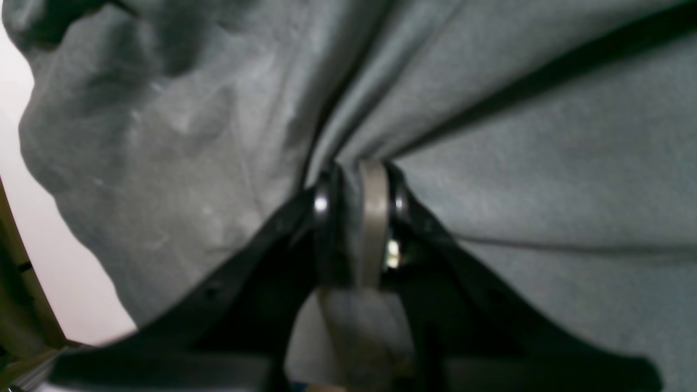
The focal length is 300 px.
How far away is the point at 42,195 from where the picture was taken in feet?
0.579

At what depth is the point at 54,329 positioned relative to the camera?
0.233m

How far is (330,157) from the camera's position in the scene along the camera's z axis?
0.113 m

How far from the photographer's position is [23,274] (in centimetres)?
22.0

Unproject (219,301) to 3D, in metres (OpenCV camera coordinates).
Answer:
(-0.027, 0.021, 0.060)

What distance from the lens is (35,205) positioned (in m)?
0.183

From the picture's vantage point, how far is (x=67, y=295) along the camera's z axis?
207 millimetres

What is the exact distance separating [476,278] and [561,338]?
0.019 meters

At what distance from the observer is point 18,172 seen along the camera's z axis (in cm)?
17.7

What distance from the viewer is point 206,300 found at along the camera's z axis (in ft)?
0.197

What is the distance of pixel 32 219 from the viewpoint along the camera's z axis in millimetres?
190

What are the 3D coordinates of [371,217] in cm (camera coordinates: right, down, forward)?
(0.5, 0.6, 9.2)

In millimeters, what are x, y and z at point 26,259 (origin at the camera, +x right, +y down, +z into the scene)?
(-239, 45, 211)

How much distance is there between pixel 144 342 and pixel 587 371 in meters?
0.070

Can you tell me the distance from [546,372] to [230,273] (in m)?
0.062

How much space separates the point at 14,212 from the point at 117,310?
0.325 feet
